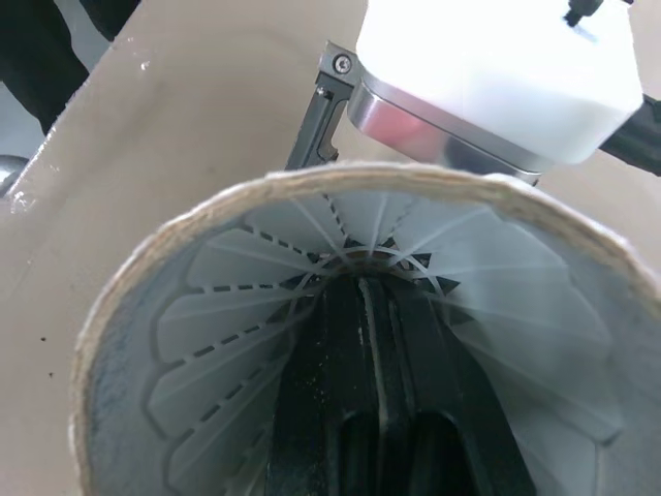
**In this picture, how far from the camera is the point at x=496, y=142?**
Estimated at 7.3 cm.

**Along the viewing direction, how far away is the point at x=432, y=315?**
Close to 6.7 cm.

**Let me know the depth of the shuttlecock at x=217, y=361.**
About 6.8 cm from the camera.

